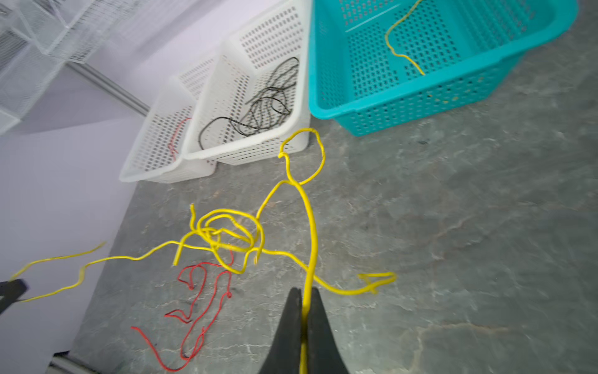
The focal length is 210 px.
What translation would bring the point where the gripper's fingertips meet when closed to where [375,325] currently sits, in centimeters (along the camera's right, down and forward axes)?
(8.8, 11.0, 15.2)

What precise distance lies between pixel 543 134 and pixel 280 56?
515 mm

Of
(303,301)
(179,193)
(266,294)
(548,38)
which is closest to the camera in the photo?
(303,301)

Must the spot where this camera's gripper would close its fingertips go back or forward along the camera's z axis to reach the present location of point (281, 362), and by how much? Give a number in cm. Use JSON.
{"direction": "back", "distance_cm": 3.6}

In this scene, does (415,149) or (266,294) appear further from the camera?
(266,294)

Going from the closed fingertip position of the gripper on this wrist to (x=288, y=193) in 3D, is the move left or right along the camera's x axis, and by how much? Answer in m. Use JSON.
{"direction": "left", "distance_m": 0.024}

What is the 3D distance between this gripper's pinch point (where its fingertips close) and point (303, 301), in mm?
14

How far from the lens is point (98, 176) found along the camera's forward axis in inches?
26.33

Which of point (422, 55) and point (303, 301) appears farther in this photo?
point (422, 55)

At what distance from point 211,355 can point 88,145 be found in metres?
0.724

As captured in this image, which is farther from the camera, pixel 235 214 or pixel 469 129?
pixel 235 214

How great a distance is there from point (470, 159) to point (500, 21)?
0.162 meters

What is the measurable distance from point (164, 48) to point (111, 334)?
70.4 cm

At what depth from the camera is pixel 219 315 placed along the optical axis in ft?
1.159

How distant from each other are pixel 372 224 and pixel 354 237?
0.097 ft

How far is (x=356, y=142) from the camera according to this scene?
1.174ft

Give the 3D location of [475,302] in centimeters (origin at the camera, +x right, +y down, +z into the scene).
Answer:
(17.8, 11.9, 21.5)

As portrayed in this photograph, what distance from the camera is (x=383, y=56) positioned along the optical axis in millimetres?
401

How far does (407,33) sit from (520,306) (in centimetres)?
42.0

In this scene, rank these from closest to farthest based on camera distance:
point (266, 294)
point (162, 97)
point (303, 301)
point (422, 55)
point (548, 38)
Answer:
point (303, 301), point (548, 38), point (266, 294), point (422, 55), point (162, 97)

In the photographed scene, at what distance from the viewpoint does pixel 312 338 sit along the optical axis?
0.204 ft

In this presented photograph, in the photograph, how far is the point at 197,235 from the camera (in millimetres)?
460

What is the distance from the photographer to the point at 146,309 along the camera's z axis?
0.445 m

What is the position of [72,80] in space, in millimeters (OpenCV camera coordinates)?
(-718, -287, 653)

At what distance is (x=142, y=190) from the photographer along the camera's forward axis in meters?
0.673

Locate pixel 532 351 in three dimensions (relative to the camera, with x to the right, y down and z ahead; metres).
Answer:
(0.205, 0.144, 0.186)

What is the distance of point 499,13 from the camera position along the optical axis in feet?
0.849
